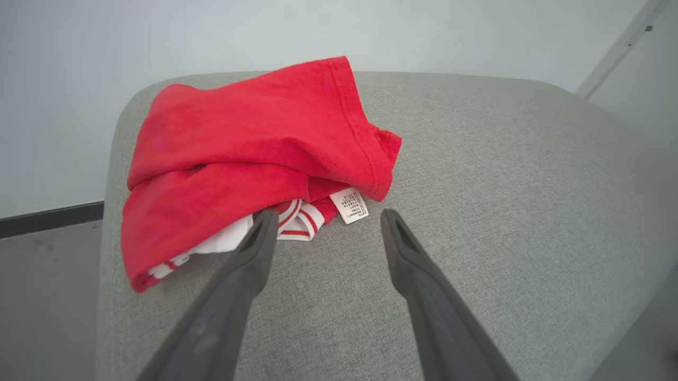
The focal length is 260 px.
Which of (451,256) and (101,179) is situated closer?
(451,256)

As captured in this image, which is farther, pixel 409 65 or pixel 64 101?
pixel 409 65

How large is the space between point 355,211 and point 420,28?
458 millimetres

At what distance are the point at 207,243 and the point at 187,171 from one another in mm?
44

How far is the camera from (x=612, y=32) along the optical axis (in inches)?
26.38

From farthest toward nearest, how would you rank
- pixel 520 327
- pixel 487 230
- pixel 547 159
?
pixel 547 159
pixel 487 230
pixel 520 327

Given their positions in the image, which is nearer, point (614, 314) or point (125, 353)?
point (125, 353)

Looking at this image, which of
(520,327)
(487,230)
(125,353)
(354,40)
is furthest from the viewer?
(354,40)

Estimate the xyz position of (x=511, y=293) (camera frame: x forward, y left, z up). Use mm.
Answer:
(186, -127, -63)

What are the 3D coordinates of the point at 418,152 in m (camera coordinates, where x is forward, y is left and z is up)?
(0.277, -0.084, 0.061)

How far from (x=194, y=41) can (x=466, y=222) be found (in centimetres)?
44.7

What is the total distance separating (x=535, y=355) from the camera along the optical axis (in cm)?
15.8

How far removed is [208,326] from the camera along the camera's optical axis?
0.061 m

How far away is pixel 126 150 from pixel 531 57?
878 millimetres

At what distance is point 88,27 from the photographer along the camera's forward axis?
1.054 ft

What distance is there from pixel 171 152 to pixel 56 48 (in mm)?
378

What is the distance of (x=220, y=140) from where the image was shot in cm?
15.0

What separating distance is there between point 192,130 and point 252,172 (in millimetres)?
51

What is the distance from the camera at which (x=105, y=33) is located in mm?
333

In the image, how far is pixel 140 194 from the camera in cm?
15.4

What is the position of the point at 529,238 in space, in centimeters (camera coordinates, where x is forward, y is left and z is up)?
(22.5, -16.9, -2.7)

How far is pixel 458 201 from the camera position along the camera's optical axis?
239mm

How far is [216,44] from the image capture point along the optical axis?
391 millimetres
